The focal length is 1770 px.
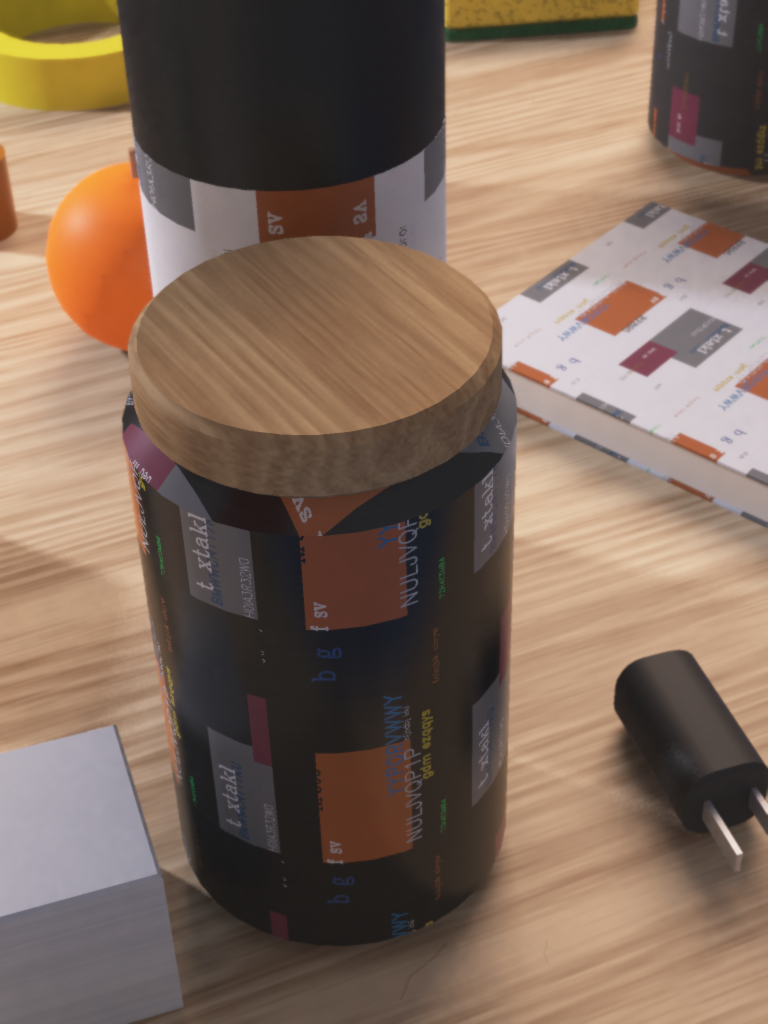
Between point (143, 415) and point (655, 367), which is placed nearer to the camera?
point (143, 415)

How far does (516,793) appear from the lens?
1.507ft

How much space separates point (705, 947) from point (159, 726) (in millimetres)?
156

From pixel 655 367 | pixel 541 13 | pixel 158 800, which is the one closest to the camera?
pixel 158 800

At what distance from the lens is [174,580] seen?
0.36 meters

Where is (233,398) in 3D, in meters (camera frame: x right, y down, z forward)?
(-0.029, -0.022, 0.337)

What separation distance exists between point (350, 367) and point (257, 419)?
0.93 inches

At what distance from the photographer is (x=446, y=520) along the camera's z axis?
13.60 inches

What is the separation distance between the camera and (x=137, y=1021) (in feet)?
1.34

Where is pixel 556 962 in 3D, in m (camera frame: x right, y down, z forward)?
(0.041, 0.106, 0.419)

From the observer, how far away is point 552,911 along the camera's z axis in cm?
43.0

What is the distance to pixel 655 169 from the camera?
711 mm

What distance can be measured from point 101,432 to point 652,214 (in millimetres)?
219

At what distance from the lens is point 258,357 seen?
1.140 ft

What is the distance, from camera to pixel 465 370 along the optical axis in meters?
0.34

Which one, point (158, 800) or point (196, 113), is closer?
point (196, 113)

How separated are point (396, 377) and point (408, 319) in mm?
20
